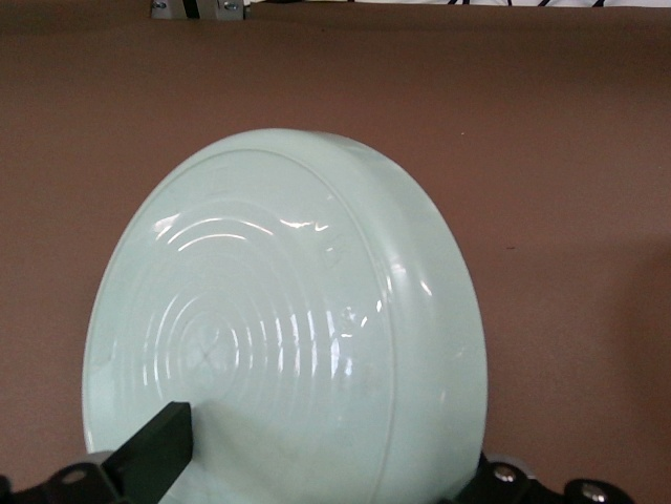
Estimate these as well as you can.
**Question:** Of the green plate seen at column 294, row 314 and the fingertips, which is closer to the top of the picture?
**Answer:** the green plate seen at column 294, row 314

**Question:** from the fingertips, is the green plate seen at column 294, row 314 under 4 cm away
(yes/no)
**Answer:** no

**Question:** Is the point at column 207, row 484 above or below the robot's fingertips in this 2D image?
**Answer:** below

